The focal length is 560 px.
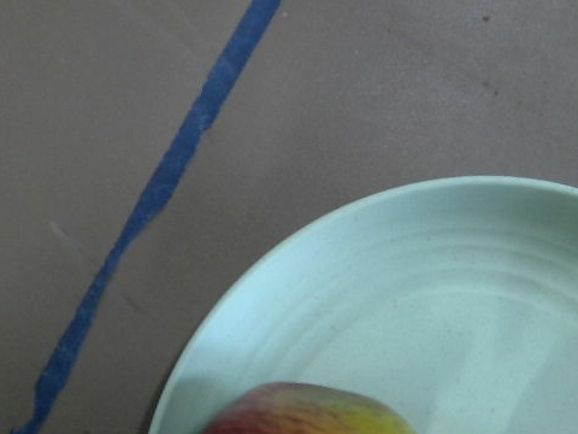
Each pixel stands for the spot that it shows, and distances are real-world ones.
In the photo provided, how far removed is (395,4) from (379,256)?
98 mm

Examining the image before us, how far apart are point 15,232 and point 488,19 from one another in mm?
198

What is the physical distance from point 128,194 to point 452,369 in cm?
13.8

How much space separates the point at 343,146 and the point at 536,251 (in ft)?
0.263

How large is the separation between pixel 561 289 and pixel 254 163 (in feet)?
0.404

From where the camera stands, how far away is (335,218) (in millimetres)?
180

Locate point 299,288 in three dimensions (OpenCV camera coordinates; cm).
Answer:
(0.4, 2.5, 19.1)

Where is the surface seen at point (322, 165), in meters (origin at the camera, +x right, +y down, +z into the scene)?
(0.013, -0.019, 0.213)

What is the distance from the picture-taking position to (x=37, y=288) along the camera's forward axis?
211 mm

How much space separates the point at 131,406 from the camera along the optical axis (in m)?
0.208

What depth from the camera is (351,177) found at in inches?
8.38

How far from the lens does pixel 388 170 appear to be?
0.213m

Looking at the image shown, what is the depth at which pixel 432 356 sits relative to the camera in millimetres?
202

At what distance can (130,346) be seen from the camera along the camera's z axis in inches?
8.24

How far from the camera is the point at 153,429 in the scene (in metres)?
0.178

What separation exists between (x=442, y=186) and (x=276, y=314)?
0.231ft

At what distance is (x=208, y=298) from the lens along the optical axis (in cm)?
21.0

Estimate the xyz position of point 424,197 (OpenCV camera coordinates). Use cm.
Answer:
(4.5, -0.7, 18.3)
